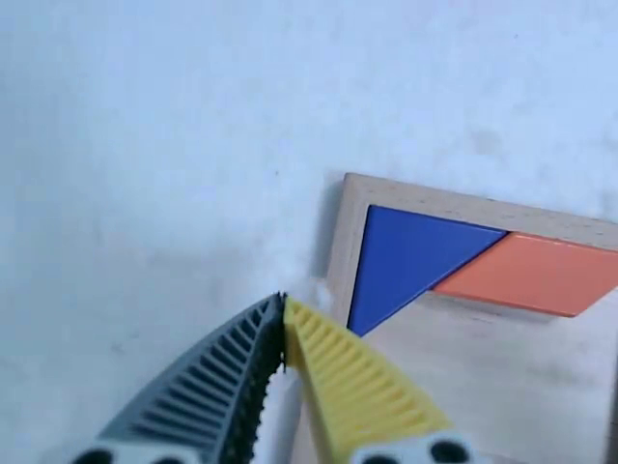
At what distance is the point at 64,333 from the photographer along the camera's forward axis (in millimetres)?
149

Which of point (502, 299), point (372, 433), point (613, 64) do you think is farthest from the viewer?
point (613, 64)

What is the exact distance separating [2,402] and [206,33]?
148 mm

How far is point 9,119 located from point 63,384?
9.6cm

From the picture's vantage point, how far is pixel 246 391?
91 millimetres

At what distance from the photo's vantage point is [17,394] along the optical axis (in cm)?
14.7

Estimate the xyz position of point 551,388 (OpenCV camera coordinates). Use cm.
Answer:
(8.3, 5.3, 15.0)

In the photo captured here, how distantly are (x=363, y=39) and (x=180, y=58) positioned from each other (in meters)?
0.069

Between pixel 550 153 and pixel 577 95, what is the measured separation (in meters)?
0.025

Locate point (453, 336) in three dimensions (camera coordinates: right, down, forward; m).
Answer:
(0.050, 0.035, 0.151)

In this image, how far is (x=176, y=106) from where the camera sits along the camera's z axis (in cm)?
16.0

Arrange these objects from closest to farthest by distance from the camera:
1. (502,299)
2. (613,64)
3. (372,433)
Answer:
(372,433), (502,299), (613,64)

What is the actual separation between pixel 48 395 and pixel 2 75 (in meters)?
0.116

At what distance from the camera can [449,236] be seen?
0.147m

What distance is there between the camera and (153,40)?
16.2 cm

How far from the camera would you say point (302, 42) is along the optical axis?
164 mm

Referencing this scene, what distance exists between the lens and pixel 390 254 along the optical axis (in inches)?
5.75

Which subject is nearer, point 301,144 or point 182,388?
point 182,388

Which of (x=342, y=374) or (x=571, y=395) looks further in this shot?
(x=571, y=395)

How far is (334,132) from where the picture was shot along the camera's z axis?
0.524ft

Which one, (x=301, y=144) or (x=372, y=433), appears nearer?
(x=372, y=433)

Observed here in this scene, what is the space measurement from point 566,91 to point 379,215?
0.088 metres

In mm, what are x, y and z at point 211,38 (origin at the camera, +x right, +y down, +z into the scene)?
(-36, -73, 163)
